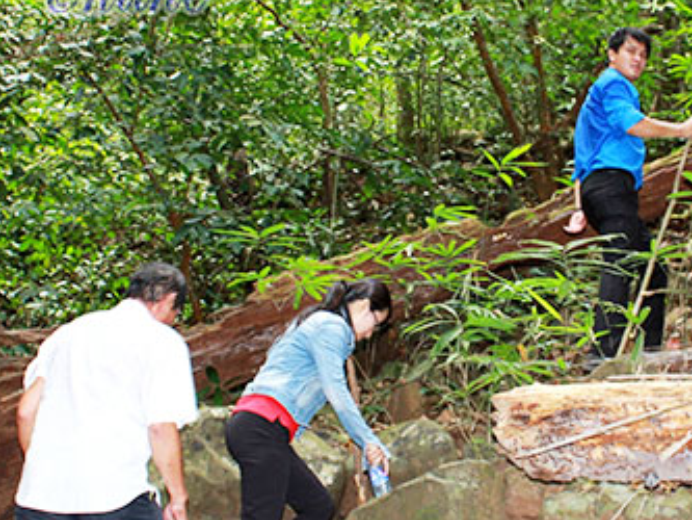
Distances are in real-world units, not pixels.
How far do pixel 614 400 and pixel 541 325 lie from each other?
1932mm

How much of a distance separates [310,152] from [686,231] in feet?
10.7

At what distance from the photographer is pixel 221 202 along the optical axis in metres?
9.46

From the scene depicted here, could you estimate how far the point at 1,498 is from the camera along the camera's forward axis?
6.89m

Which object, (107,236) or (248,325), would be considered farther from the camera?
(107,236)

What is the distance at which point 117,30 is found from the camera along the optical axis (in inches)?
352

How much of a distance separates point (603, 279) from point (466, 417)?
1.14 metres

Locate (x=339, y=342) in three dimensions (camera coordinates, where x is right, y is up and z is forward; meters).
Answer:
(-0.02, -0.37, 4.98)

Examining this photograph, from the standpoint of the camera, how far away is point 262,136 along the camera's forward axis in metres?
8.77

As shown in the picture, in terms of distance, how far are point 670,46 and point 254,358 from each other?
588cm

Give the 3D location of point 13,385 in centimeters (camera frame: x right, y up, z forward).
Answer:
(-196, -75, 661)

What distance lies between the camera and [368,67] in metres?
9.68

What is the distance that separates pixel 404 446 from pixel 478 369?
3.38 feet

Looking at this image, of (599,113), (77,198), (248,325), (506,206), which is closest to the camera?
(599,113)

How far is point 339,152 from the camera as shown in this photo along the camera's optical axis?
9.49 m

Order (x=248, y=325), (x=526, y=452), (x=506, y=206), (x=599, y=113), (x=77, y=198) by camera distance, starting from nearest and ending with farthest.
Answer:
1. (x=526, y=452)
2. (x=599, y=113)
3. (x=248, y=325)
4. (x=77, y=198)
5. (x=506, y=206)

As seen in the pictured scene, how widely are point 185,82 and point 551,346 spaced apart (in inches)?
149

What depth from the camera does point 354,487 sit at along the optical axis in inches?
240

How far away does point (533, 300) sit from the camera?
645 cm

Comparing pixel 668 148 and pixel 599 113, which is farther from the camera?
pixel 668 148

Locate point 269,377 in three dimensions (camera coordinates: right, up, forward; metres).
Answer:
(-0.35, -0.55, 5.09)

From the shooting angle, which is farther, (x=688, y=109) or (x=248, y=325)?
(x=688, y=109)

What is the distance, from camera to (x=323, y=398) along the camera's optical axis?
5.31m
